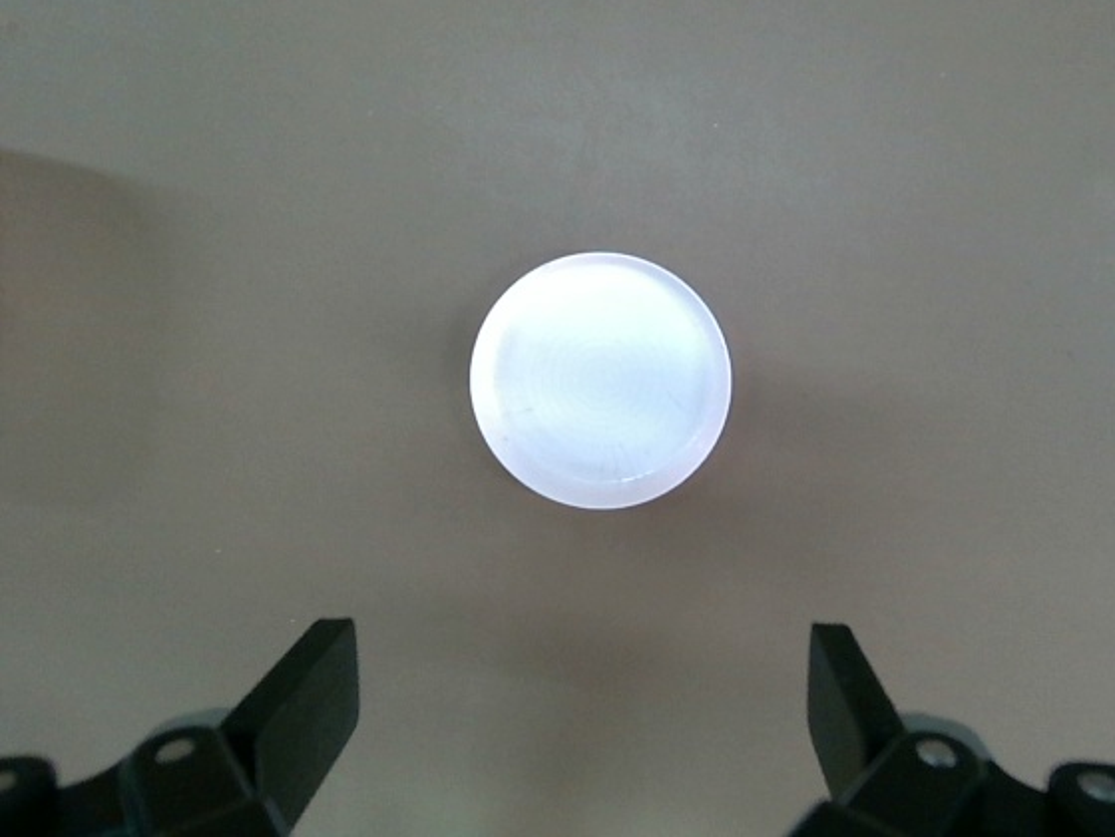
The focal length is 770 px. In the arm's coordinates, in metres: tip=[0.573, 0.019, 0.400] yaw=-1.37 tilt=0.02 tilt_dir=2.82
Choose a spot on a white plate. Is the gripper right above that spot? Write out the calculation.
White plate: at (600, 373)
Going straight down, the gripper lands at: (628, 369)
Error right in the picture ≈ -0.020 m
Error up in the picture ≈ -0.003 m
Picture right, in the arm's axes = (cos(yaw), sin(yaw)) = (cos(-1.37), sin(-1.37)) = (0.199, -0.980)
Picture up, in the arm's axes = (-sin(yaw), cos(yaw)) = (0.980, 0.199)
Move = error right × picture right + error up × picture up = -0.020 × (0.199, -0.980) + (-0.003) × (0.980, 0.199) = (-0.007, 0.019) m
Target = tip + move = (0.573, 0.019) + (-0.007, 0.019) = (0.566, 0.038) m
Length of the move = √((-0.007)² + 0.019²) = 0.02025 m
Lined up (within 0.02 m)? 0.02025 ≥ 0.02, so no
